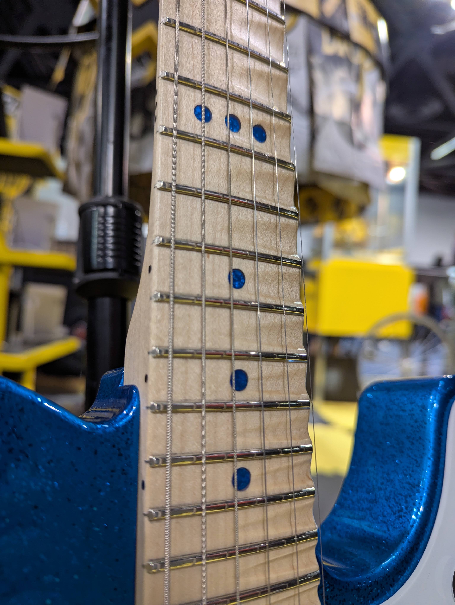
| camera range to the metal fret @ (231,552) | 18 centimeters |
| the metal fret @ (231,552) overall length | 5 centimeters |
